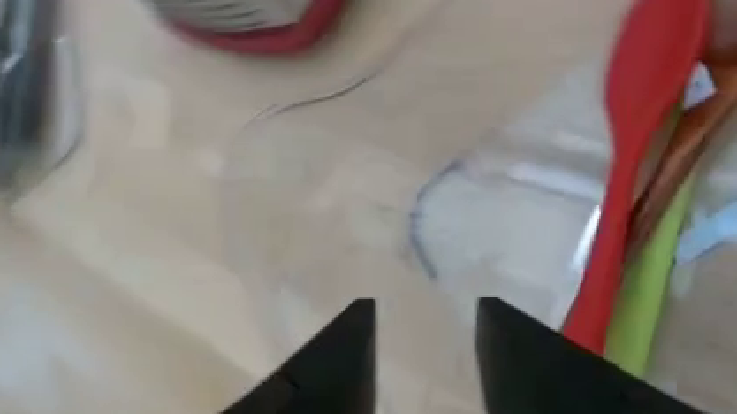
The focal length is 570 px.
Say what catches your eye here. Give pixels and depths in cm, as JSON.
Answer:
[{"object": "red spoon", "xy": [645, 131], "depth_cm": 20.1}, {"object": "green spoon", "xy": [645, 299], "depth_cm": 21.3}]

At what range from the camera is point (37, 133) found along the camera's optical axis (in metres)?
0.470

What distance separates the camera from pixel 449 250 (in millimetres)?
268

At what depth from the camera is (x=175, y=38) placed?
1.292 feet

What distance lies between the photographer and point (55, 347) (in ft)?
1.424

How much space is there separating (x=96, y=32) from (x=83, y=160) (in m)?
0.101

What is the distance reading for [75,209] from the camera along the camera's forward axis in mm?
438

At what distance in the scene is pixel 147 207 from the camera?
39.2 centimetres

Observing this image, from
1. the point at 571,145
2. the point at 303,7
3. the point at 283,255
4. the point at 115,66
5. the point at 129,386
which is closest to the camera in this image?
the point at 571,145

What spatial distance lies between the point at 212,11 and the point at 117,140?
17.9cm

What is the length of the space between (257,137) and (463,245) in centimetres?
14.9

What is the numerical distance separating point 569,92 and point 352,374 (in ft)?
0.684

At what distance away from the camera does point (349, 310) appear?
0.097 m

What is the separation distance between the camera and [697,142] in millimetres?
201

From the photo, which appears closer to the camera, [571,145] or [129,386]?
[571,145]

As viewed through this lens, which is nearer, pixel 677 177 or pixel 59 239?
pixel 677 177

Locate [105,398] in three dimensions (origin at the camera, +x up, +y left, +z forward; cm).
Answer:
(-13.5, 18.5, 39.5)

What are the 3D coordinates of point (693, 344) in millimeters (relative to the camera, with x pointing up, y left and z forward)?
(-51, -121, 210)
